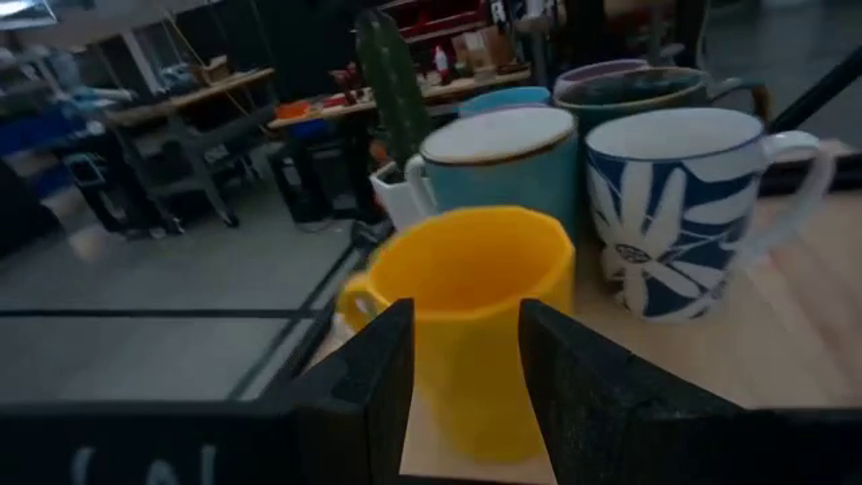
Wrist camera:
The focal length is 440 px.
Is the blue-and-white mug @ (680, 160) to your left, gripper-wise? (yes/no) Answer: No
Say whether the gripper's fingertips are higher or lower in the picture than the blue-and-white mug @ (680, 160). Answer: Lower
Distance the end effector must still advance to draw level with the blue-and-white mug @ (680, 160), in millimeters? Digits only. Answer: 102
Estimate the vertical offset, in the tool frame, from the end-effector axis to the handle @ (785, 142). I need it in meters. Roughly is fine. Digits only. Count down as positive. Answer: -0.03
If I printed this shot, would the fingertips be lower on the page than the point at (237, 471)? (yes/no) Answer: No
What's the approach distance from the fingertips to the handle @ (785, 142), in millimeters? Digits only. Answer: 120
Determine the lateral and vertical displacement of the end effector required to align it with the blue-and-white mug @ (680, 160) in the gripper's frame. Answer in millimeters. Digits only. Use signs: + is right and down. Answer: [101, -25]
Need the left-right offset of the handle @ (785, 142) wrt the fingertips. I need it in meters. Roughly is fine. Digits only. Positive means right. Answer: 0.16
